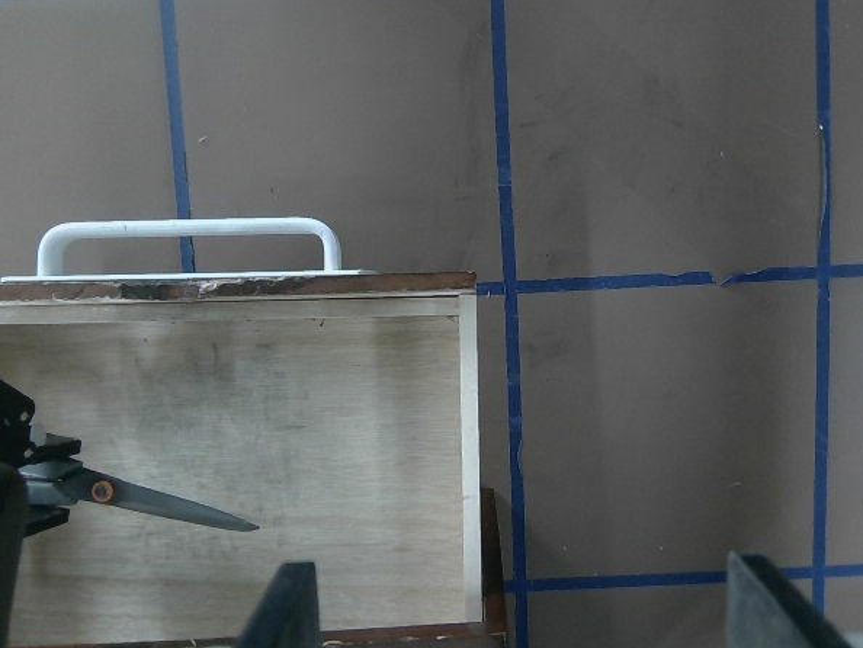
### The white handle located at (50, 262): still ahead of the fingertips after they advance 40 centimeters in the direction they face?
No

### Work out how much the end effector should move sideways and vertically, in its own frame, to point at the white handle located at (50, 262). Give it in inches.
9.6 left, then 2.8 up

